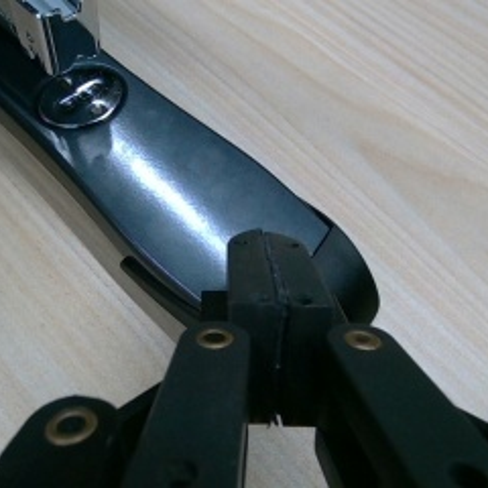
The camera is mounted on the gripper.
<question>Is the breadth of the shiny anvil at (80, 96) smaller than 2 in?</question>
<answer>yes</answer>
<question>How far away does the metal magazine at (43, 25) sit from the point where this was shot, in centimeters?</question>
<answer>The depth is 11.7 cm.</answer>
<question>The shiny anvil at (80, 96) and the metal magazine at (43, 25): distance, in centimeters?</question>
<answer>~2.2 cm</answer>
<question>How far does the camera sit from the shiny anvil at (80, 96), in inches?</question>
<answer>About 5.2 in from the camera.</answer>
